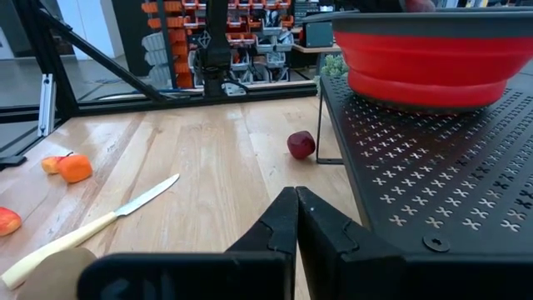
Operator: Current distance from fingertips to the knife at 13,277? No need to be exact.
Robot: about 30 cm
Operator: Okay so which is closer to the fingers, the longer orange-red fruit at 10,219 or the red bowl at 437,59?
Robot: the red bowl
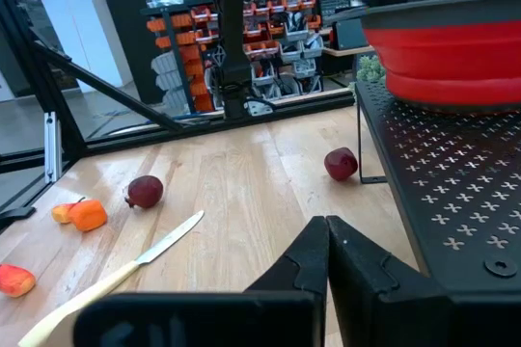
Operator: Current distance from fingertips to the knife at 40,332? No need to be exact.
Robot: about 30 cm
Operator: Okay so which is closer to the fingers, the dark red fruit at 341,160 or the longer orange-red fruit at 14,280?
Robot: the dark red fruit
